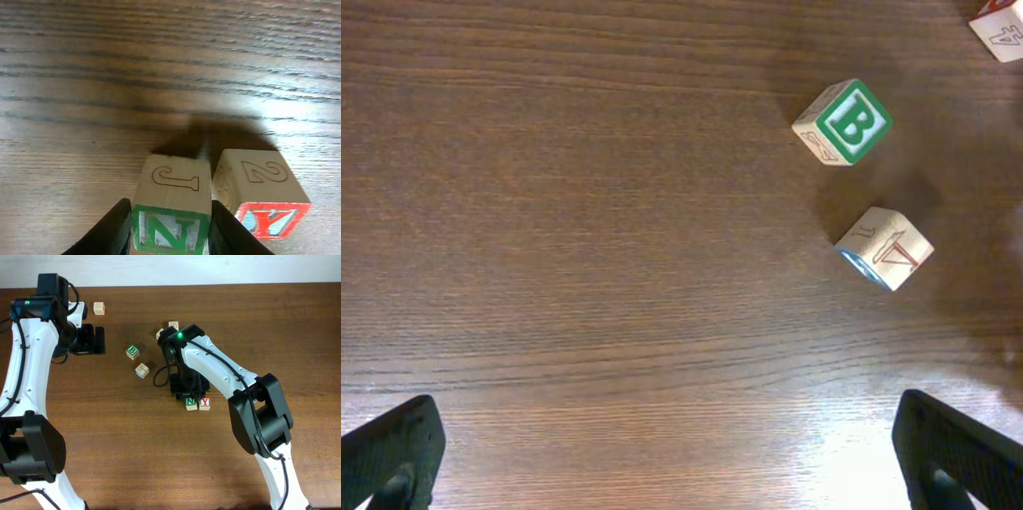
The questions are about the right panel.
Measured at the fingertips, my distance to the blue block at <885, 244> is 0.183 metres.
